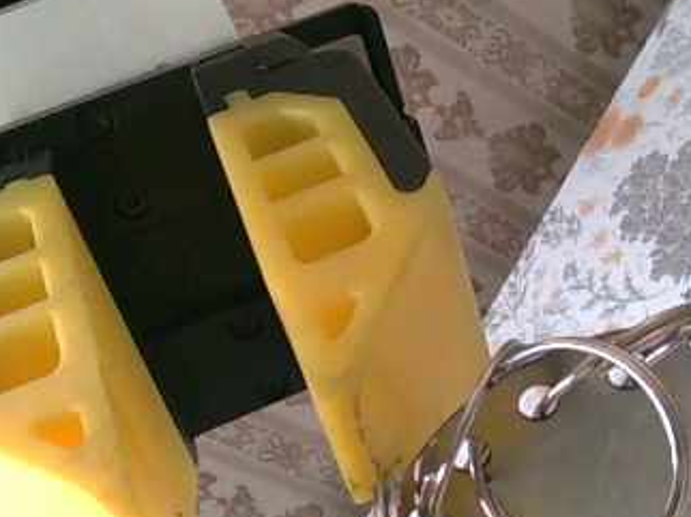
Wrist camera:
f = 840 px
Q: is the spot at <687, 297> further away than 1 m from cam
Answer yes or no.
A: No.
